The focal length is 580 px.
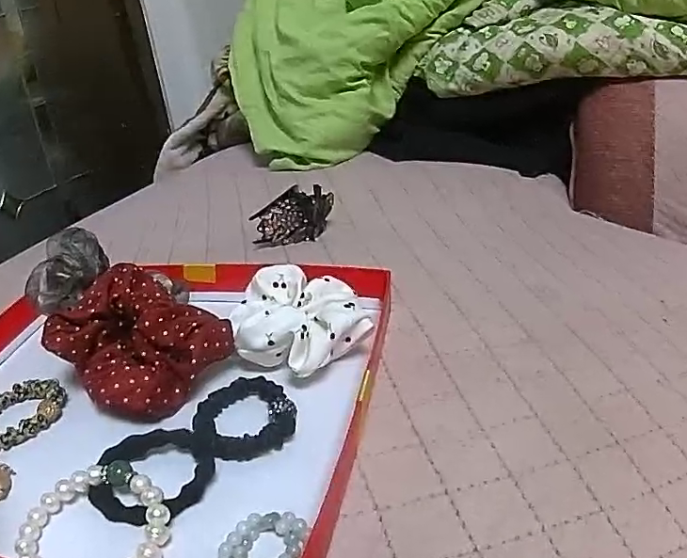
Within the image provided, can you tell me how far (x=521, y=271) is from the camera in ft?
1.510

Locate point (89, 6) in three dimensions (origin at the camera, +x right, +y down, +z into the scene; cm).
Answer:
(-46.5, -59.7, 102.4)

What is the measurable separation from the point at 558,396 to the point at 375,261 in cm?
21.1

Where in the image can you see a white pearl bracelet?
[95,523]

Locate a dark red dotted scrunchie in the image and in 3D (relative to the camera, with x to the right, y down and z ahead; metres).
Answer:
(136, 347), at (-0.111, 0.035, 0.298)

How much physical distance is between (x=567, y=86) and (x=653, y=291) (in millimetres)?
321

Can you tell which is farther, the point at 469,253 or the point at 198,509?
the point at 469,253

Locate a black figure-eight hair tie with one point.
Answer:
(197, 456)

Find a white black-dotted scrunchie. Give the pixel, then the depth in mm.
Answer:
(301, 321), 306 mm

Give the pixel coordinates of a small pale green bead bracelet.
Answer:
(260,553)

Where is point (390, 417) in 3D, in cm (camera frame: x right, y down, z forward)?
(2.5, 7.0, 29.2)

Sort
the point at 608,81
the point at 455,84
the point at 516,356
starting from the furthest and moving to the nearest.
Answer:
the point at 455,84 > the point at 608,81 > the point at 516,356

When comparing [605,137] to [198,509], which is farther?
[605,137]

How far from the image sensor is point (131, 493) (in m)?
0.224

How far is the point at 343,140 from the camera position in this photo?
2.367 feet

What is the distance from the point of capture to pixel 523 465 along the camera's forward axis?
25.7 cm

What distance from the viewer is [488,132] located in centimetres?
71.6

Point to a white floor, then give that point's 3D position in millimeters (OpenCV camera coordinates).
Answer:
[283, 482], at (-25, 88, 240)

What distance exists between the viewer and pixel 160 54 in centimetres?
116.2

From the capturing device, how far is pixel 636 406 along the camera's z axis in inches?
11.66

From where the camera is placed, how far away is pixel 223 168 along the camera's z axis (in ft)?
2.526

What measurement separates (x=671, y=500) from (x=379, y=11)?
0.641m

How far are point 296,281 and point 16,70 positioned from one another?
88.9cm
